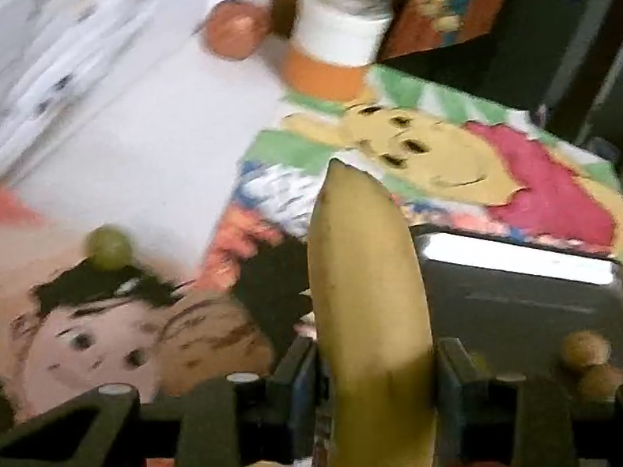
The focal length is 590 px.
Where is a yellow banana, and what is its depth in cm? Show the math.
Pixel: (368, 291)
Opposite edges: (318, 335), (431, 336)
Span in pixels = √((431 − 318)² + (336 − 335)²) = 113 px
Real span ≈ 2.8 cm
Depth = focal length × real span ÷ span in pixels = 590 × 2.8 ÷ 113 = 14.6 cm
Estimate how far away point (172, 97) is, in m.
0.473
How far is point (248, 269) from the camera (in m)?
0.337
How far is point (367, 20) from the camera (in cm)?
51.5
